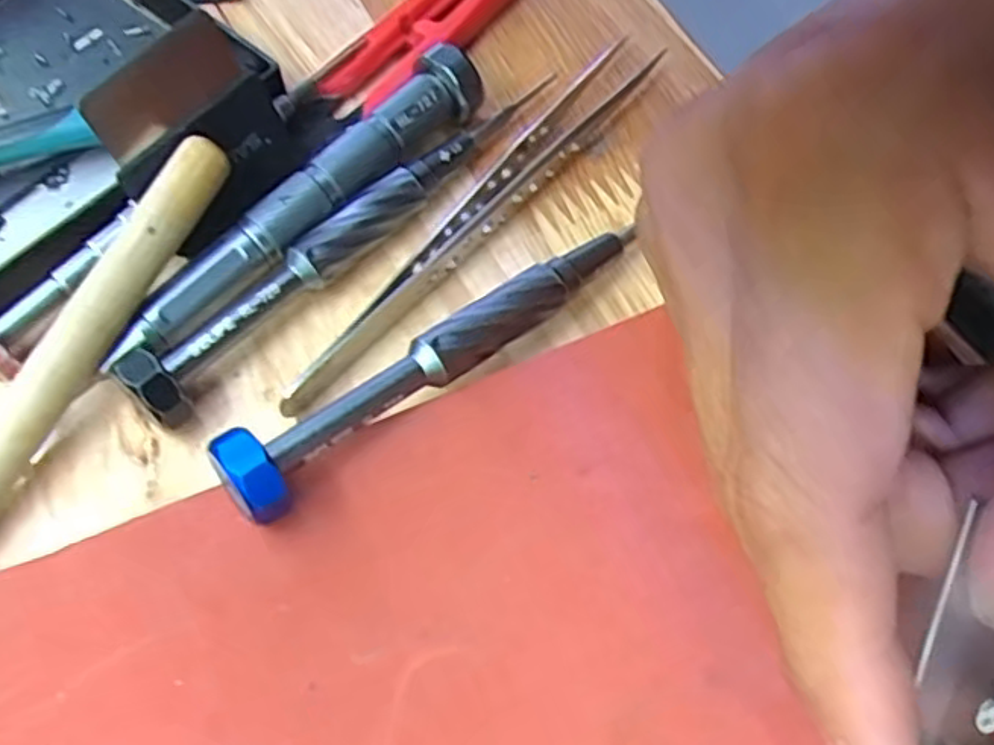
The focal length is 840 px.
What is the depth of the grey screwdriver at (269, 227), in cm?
18.9
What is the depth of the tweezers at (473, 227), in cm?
19.5
